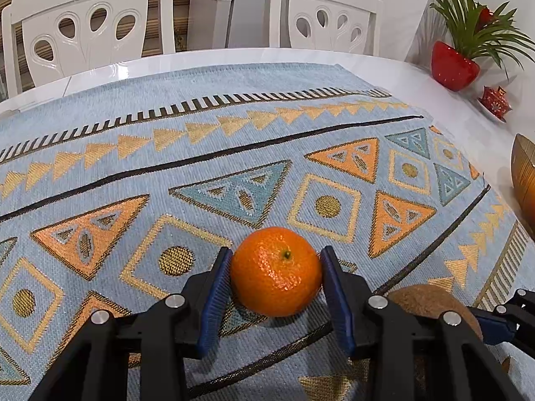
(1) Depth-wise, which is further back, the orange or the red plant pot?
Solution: That's the red plant pot.
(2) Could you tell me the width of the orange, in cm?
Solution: Maybe 3.9 cm.
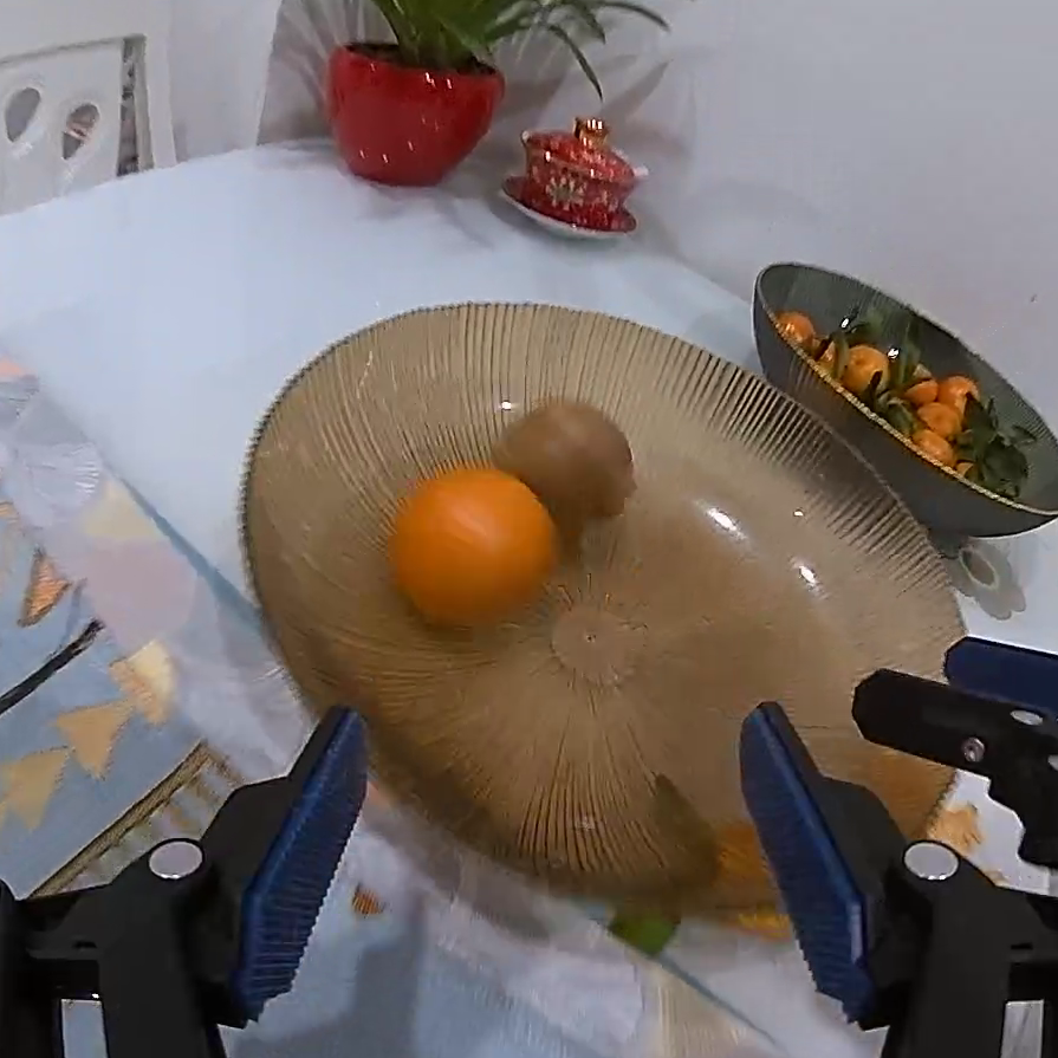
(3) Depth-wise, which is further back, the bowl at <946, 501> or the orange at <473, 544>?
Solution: That's the bowl.
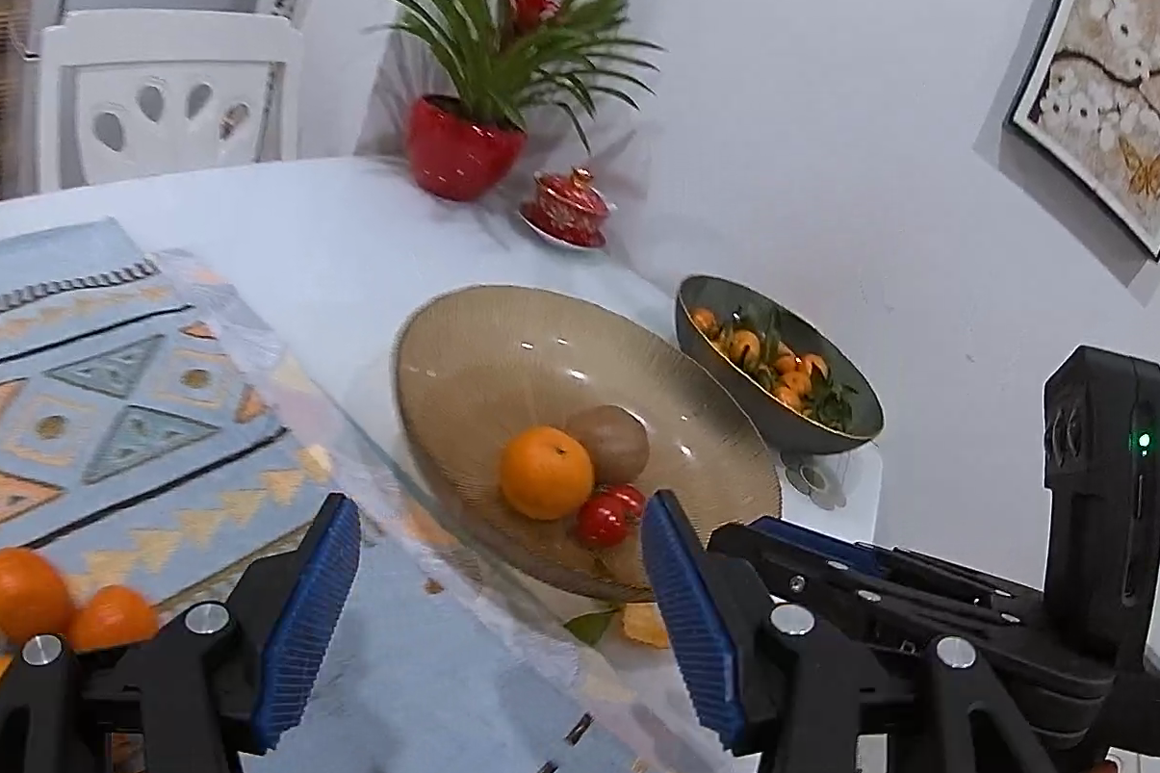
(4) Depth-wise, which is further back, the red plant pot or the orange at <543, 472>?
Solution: That's the red plant pot.
